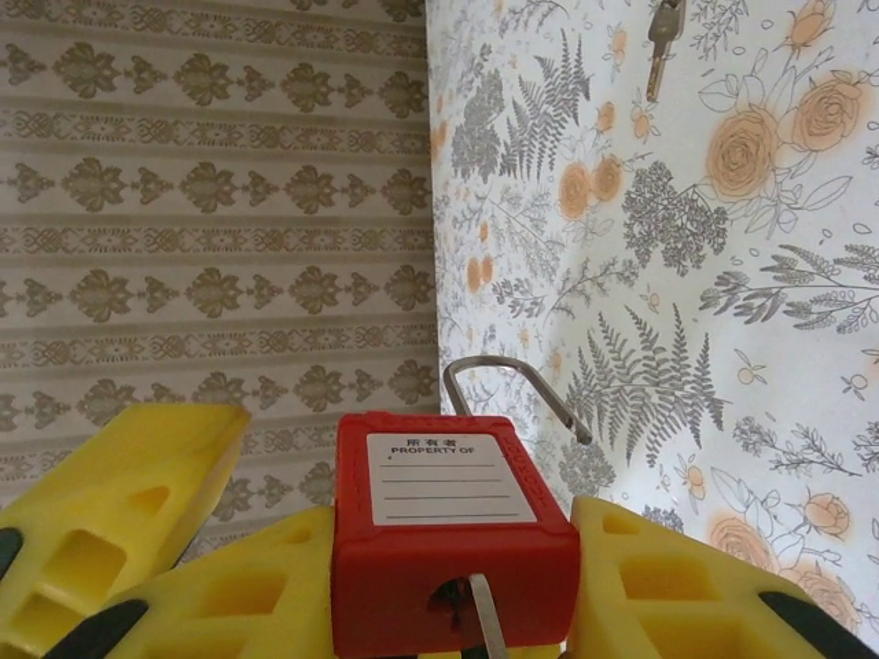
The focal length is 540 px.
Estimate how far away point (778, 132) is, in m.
0.229
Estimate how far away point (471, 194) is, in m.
0.584
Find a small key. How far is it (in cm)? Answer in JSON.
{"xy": [666, 24], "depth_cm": 28.7}
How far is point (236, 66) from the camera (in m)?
0.718
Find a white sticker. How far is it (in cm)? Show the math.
Pixel: (429, 479)
Endpoints: (372, 479), (514, 477)
Span in the image = sqrt((514 - 372)^2 + (479 - 477)^2) = 142 px
True span: about 2.5 cm
Depth = focal length * true span / span in the image = 540 * 2.5 / 142 = 9.5 cm
